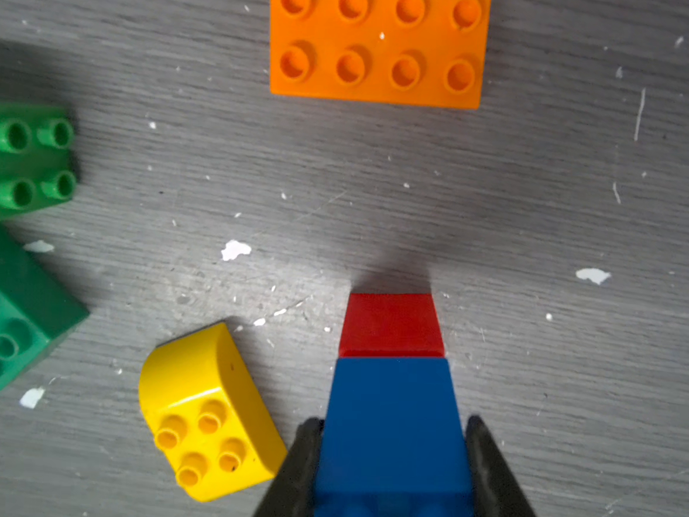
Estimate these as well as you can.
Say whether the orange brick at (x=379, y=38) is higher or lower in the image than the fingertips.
higher
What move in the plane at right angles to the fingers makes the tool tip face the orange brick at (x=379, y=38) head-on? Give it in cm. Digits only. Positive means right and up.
[-0.6, 7.9]
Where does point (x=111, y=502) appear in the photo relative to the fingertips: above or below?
below
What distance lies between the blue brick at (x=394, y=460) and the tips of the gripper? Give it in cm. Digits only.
1.4
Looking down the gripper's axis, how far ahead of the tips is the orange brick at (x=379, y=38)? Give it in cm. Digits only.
5.5
